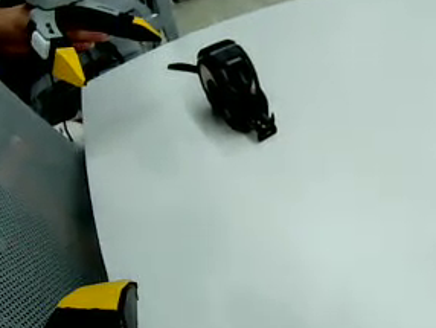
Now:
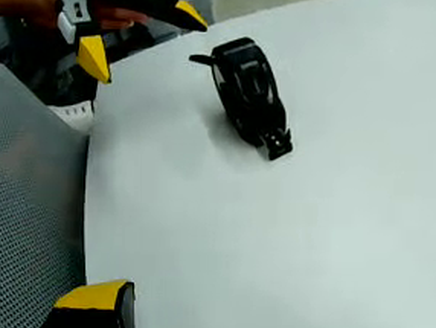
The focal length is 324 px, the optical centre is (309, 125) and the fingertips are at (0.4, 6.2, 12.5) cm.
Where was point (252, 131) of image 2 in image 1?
[240, 119]
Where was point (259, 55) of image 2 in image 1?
[242, 53]
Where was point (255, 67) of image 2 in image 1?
[239, 63]
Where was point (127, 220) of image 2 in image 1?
[128, 218]
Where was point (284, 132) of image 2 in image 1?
[268, 116]
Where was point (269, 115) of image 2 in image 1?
[253, 103]
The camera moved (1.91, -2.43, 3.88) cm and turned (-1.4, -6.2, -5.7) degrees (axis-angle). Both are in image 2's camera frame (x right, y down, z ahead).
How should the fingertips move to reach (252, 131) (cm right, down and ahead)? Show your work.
In image 1: (240, 119)
Lens distortion: small
Corrected for the turn = (240, 119) rotated by (1.4, 6.2, 5.7) degrees = (277, 106)
Disparity in x = 277 − 252 = 25 px
Pixels from centre = 277 − 309 = -32 px
Depth = (focal length × move right − pixels from centre × move ahead) ÷ disparity = (324 × 1.91 − (-32) × 3.88) ÷ 25 = (618.84 − (-124.16)) ÷ 25 = 743 ÷ 25 = 29.7 cm
Right of the camera = (x − centre x) × depth ÷ focal length = (252 − 309) × 29.7 ÷ 324 = -5.2 cm
Down from the camera = (y − centre y) × depth ÷ focal length = (131 − 125) × 29.7 ÷ 324 = 0.5 cm
Offset = (right, down, depth) − fingertips = (-5.2, 0.5, 29.7) − (0.4, 6.2, 12.5) = (-5.6, -5.7, 17.2) cm
Would closing now pinch that exact spot? no
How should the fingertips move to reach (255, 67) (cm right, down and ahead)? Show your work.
In image 1: (239, 63)
Lens distortion: small
Corrected for the turn = (239, 63) rotated by (1.4, 6.2, 5.7) degrees = (281, 51)
Disparity in x = 281 − 255 = 26 px
Pixels from centre = 281 − 309 = -28 px
Depth = (focal length × move right − pixels from centre × move ahead) ÷ disparity = (324 × 1.91 − (-28) × 3.88) ÷ 26 = (618.84 − (-108.64)) ÷ 26 = 727.48 ÷ 26 = 28.0 cm
Right of the camera = (x − centre x) × depth ÷ focal length = (255 − 309) × 28.0 ÷ 324 = -4.7 cm
Down from the camera = (y − centre y) × depth ÷ focal length = (67 − 125) × 28.0 ÷ 324 = -5.0 cm
Offset = (right, down, depth) − fingertips = (-4.7, -5.0, 28.0) − (0.4, 6.2, 12.5) = (-5.1, -11.2, 15.5) cm
Would closing now pinch that exact spot? no
